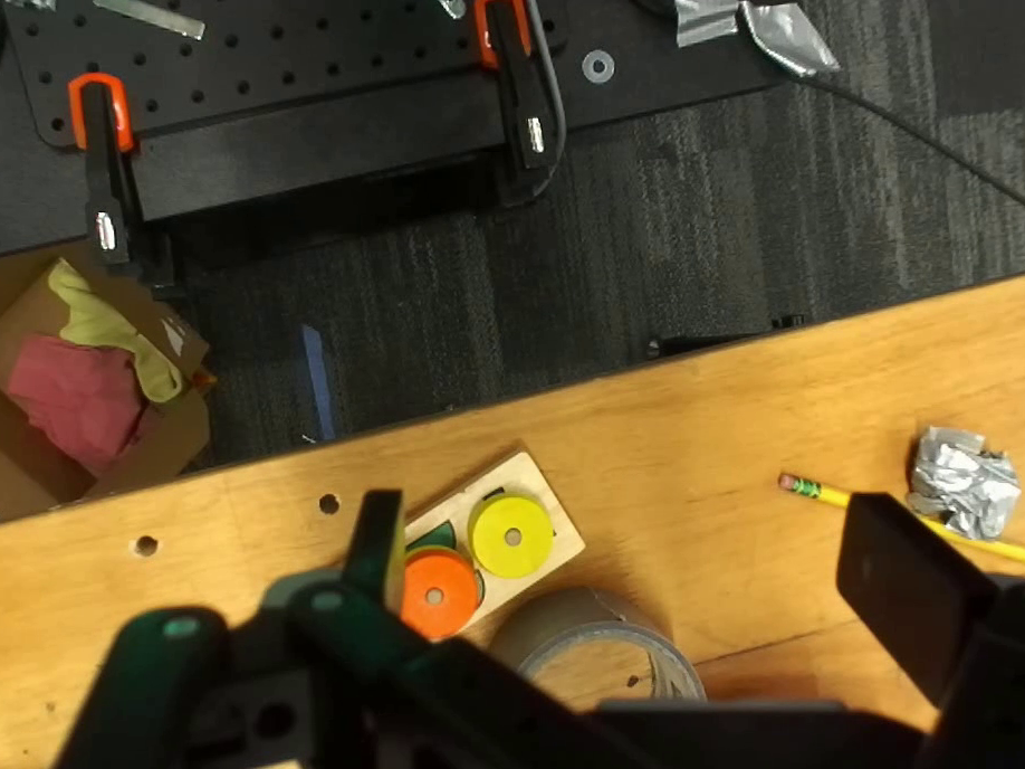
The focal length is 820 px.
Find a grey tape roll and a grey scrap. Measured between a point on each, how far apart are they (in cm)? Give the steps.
Grey tape roll: at (580, 616), depth ~ 34.2 cm
Grey scrap: at (966, 490), depth ~ 37.6 cm
Difference across the image ~ 18.8 cm
Depth difference = 37.6 - 34.2 = 3.4 cm
Distance = sqrt(difference across the image**2 + depth difference**2) = sqrt(18.8**2 + 3.4**2) = 19.1 cm
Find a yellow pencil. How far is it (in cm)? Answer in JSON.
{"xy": [797, 484], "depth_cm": 37.9}
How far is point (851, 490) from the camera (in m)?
0.386
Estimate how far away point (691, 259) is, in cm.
146.8
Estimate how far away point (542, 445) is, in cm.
37.0
